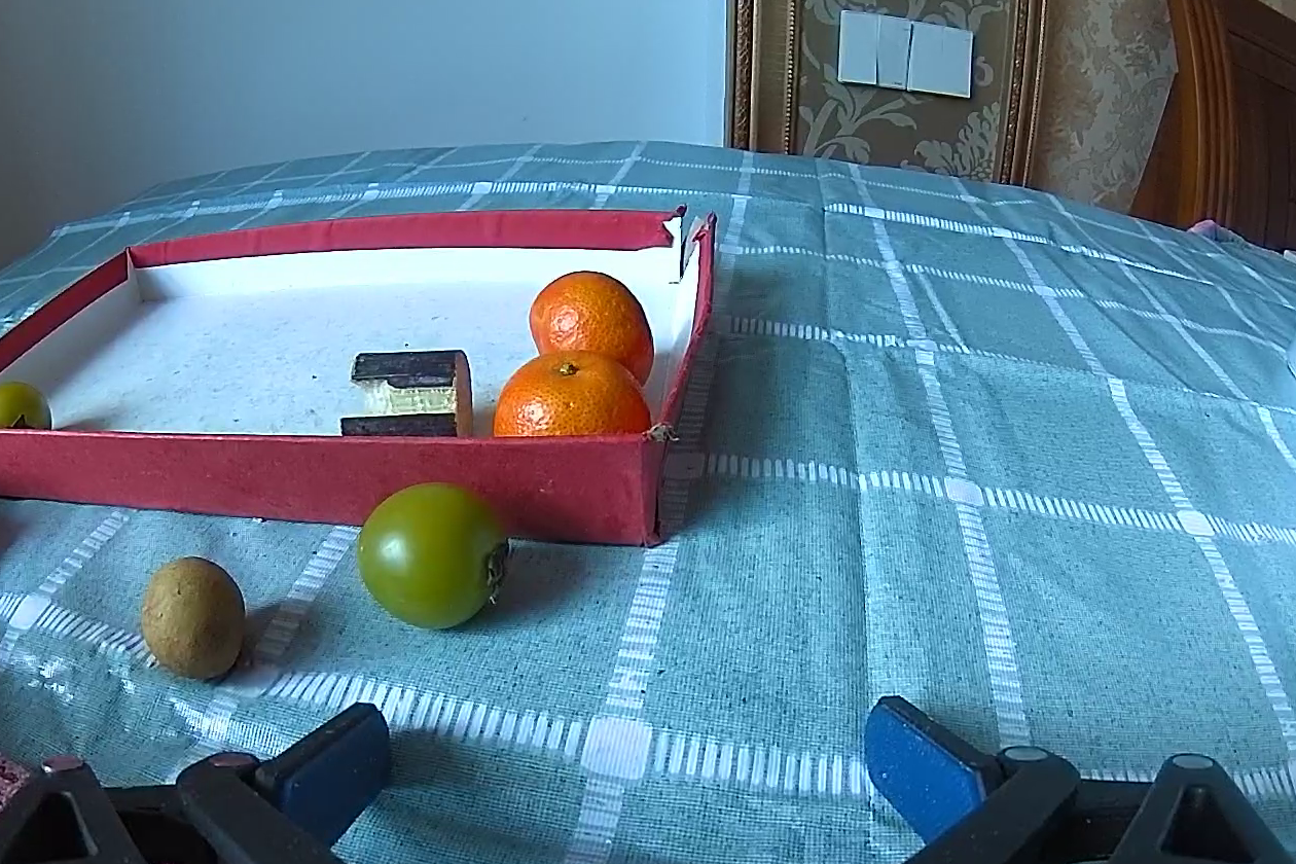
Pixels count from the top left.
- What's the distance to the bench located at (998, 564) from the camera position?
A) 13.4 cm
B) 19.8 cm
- B) 19.8 cm
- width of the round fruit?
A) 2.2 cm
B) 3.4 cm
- B) 3.4 cm
